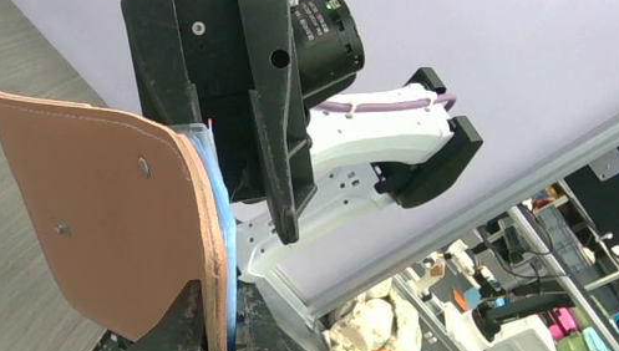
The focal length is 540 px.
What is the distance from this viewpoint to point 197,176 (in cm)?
12.5

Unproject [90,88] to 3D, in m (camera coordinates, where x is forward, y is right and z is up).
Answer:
(0.875, -0.368, 0.147)

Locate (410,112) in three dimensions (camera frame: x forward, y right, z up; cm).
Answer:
(50.0, 8.6, 5.4)

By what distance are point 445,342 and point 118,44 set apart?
1149 mm

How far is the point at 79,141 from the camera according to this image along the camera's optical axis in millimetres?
149

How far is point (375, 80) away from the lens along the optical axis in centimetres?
86.1

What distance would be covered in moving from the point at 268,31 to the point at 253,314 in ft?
0.482

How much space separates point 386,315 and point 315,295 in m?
0.144

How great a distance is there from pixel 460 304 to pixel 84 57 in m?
1.221

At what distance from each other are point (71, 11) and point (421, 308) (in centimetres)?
111.2

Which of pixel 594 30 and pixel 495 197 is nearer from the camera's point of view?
pixel 594 30

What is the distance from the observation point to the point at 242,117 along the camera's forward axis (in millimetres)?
246

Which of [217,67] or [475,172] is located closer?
[217,67]

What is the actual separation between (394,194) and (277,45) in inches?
14.97

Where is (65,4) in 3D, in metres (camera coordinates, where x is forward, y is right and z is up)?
(0.854, -0.399, 0.282)

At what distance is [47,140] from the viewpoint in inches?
6.16

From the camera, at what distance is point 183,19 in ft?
0.762

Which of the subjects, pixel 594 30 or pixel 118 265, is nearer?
pixel 118 265

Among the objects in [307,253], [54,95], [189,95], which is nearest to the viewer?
[189,95]

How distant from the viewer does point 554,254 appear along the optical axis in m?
1.046

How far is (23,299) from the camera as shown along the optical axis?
530 millimetres

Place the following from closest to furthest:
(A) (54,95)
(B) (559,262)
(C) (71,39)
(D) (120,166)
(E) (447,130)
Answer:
(D) (120,166) → (E) (447,130) → (A) (54,95) → (C) (71,39) → (B) (559,262)

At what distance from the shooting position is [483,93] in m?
0.853
